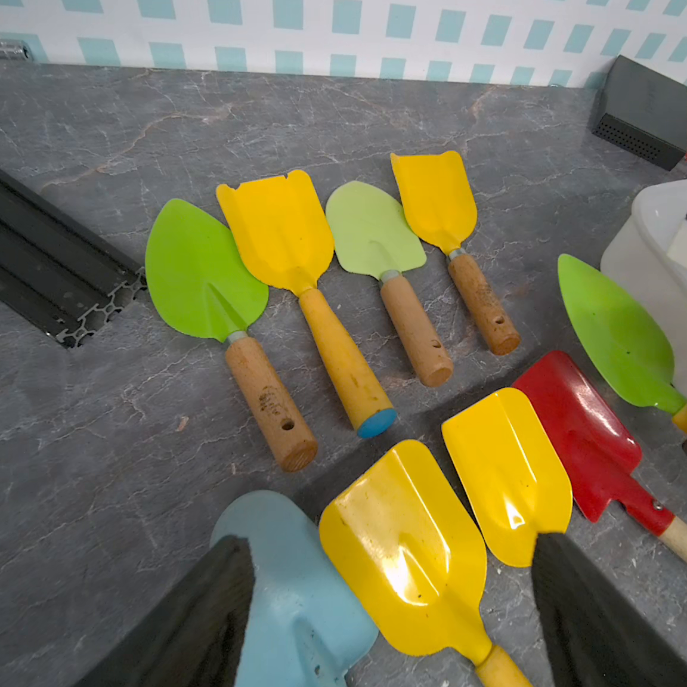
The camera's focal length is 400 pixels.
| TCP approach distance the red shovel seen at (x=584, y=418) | 15.8 cm. |
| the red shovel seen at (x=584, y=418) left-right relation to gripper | Right. |
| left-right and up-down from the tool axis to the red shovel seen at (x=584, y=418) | Right: 13.6 cm; down: 8.7 cm. |
